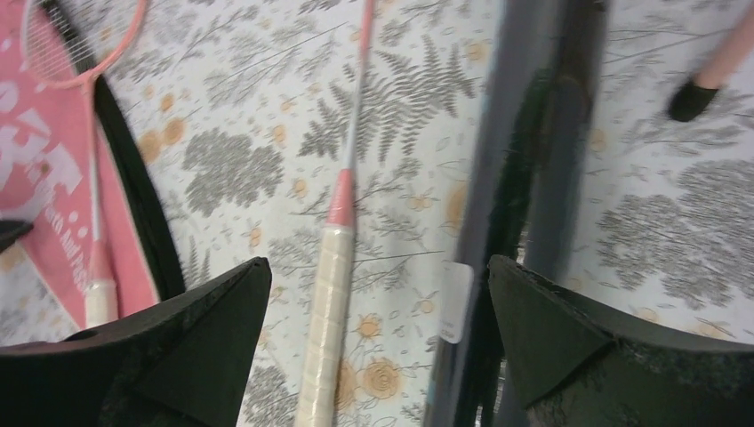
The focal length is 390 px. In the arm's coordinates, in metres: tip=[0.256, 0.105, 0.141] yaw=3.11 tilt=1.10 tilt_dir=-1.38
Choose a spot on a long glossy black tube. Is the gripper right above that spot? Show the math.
Long glossy black tube: at (461, 395)
Where the gripper would land: (459, 273)
Offset right in the image ≈ 0.013 m
Offset up in the image ≈ -0.066 m
Image right, in the arm's axes = (cos(yaw), sin(yaw)) = (cos(3.11), sin(3.11)) = (-1.000, 0.032)
Image up, in the arm's axes = (-sin(yaw), cos(yaw)) = (-0.032, -1.000)
Move = offset right × image right + offset up × image up = 0.013 × (-1.000, 0.032) + (-0.066) × (-0.032, -1.000) = (-0.011, 0.066) m
Target = tip + move = (0.256, 0.105) + (-0.011, 0.066) = (0.245, 0.171) m
Distance to move = √((-0.011)² + 0.066²) = 0.067 m
Lined up (within 0.02 m)? 0.067 ≥ 0.02, so no
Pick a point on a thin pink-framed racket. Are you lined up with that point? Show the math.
Thin pink-framed racket: at (333, 239)
Where the gripper would land: (459, 273)
Offset right in the image ≈ -0.088 m
Offset up in the image ≈ 0.026 m
Image right, in the arm's axes = (cos(yaw), sin(yaw)) = (cos(3.11), sin(3.11)) = (-1.000, 0.032)
Image up, in the arm's axes = (-sin(yaw), cos(yaw)) = (-0.032, -1.000)
Move = offset right × image right + offset up × image up = -0.088 × (-1.000, 0.032) + 0.026 × (-0.032, -1.000) = (0.087, -0.029) m
Target = tip + move = (0.256, 0.105) + (0.087, -0.029) = (0.343, 0.076) m
Distance to move = √(0.087² + (-0.029)²) = 0.092 m
Lined up (within 0.02 m)? 0.092 ≥ 0.02, so no
